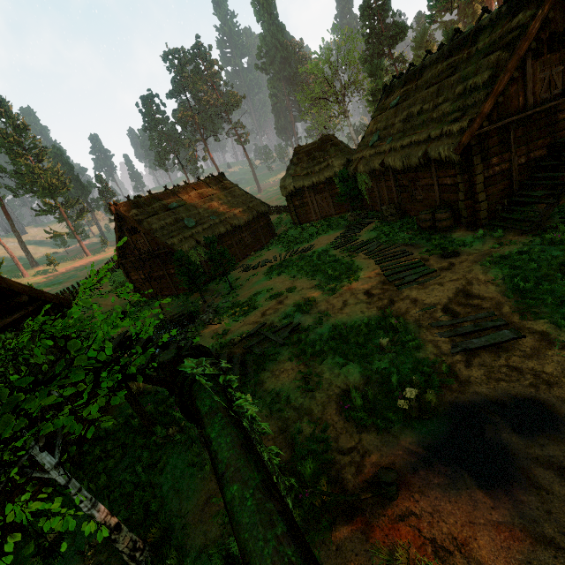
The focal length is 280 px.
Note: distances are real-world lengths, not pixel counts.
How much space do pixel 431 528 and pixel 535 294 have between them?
19.5 ft

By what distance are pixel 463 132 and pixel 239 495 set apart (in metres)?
13.7

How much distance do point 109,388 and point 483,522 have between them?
9780mm

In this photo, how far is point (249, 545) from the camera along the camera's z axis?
0.99 meters

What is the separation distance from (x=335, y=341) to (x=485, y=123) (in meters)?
10.2

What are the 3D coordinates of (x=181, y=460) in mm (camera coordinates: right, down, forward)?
(-2091, 3680, 5844)

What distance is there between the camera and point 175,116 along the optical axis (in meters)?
63.0

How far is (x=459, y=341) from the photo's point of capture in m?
6.31

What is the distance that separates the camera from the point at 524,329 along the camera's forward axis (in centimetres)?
599

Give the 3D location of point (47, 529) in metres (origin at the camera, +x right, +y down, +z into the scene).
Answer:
(-1.78, 1.87, 2.14)

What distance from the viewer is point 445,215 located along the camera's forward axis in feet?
41.1

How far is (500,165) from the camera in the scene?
37.7 feet

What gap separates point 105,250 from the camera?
67188mm

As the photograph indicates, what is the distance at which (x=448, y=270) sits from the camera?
9461 millimetres

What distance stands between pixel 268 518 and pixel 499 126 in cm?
1482

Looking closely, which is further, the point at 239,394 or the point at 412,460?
the point at 412,460

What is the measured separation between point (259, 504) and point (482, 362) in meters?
6.17

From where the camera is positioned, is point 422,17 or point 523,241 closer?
point 523,241

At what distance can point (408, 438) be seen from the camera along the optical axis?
4.82m

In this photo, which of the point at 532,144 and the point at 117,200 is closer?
the point at 532,144

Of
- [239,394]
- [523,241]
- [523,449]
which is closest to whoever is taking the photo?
[239,394]

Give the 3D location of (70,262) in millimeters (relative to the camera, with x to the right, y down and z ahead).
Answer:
(-47466, -4441, 63156)

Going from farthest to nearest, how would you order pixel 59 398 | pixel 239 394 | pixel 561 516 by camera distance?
pixel 561 516
pixel 59 398
pixel 239 394
